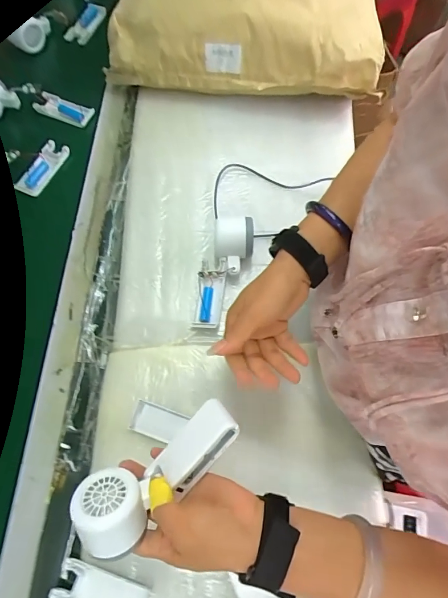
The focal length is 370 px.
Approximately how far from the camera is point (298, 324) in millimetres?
517

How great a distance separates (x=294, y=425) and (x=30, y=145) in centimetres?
66.0

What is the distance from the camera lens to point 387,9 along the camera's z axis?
123.7 cm

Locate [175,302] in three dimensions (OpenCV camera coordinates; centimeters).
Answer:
(-7.0, 0.5, 53.5)

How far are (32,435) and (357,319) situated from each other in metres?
0.431

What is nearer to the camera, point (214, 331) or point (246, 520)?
point (246, 520)

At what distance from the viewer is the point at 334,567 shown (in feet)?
0.908

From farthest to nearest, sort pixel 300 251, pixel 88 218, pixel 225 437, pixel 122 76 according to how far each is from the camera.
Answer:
pixel 122 76
pixel 88 218
pixel 300 251
pixel 225 437

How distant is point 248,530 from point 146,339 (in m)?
0.286

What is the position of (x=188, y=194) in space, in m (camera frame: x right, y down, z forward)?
(-0.058, -0.169, 0.604)

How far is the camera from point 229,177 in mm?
610

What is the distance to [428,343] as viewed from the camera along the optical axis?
0.769ft

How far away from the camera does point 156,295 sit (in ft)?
1.762

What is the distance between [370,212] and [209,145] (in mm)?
426

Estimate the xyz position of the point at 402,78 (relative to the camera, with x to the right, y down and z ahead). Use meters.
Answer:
(0.167, -0.205, 0.348)

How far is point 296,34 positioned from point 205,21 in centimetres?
16.1

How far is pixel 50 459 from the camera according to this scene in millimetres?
470

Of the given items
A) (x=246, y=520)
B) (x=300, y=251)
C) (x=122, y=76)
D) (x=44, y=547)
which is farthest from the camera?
(x=122, y=76)

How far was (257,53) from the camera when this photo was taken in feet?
1.892

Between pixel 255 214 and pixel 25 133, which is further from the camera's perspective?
pixel 25 133

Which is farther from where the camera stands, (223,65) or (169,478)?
(223,65)

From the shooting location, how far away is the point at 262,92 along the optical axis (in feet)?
2.086

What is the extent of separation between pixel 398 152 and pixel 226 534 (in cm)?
30.1
